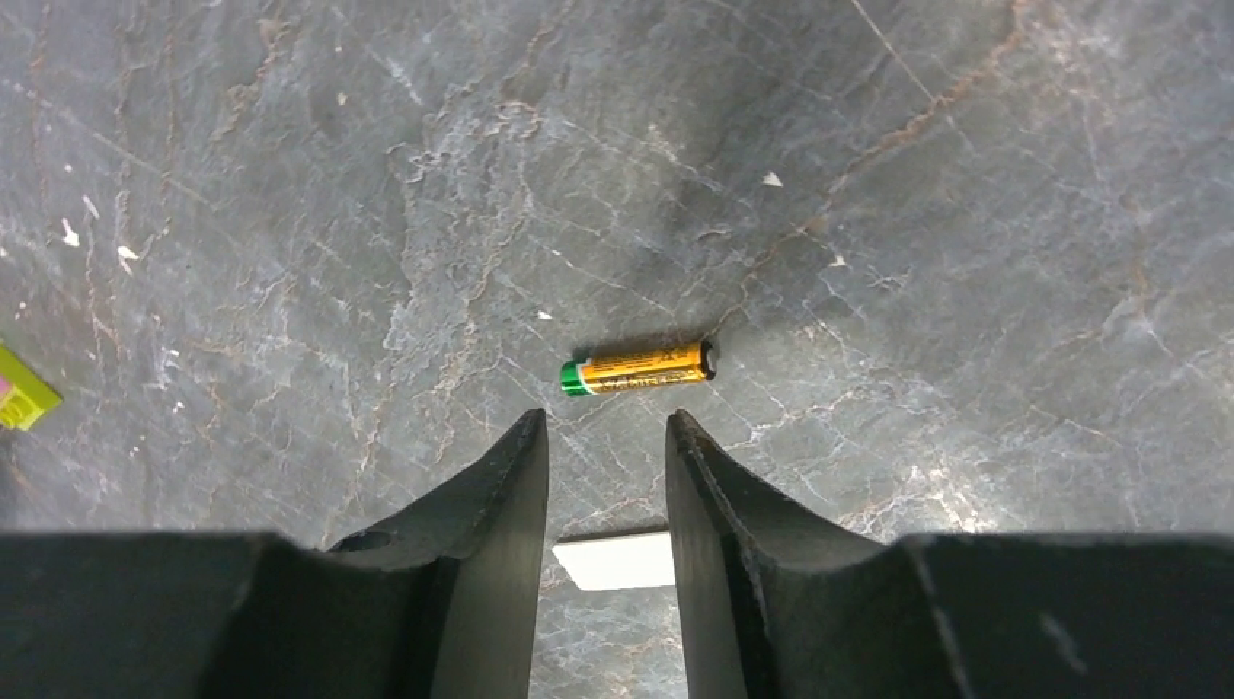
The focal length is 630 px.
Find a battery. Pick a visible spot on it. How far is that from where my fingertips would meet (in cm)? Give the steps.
Where the fingertips would meet: pixel (607, 422), depth ≈ 15.0 cm
Battery: pixel (674, 364), depth ≈ 16.3 cm
Forward = object depth - fingertip depth = 16.3 - 15.0 = 1.3 cm
Right of the fingertips ≈ 1.7 cm
Down from the fingertips ≈ -1.3 cm
Total distance = √(forward² + right² + down²) = √(1.3² + 1.7² + (-1.3)²) = 2.5 cm
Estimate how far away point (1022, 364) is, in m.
0.141
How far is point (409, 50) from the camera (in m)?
0.146
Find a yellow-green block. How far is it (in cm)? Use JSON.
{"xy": [32, 407], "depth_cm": 28.5}
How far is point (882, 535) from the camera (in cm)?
18.0
